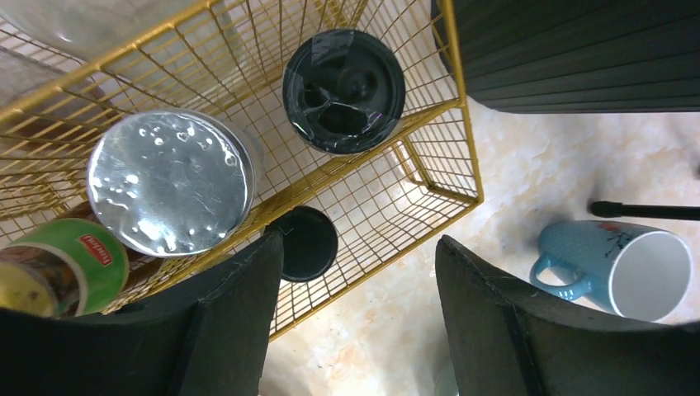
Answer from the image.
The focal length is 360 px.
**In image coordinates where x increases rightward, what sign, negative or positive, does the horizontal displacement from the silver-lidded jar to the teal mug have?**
positive

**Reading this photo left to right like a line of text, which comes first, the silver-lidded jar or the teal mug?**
the silver-lidded jar

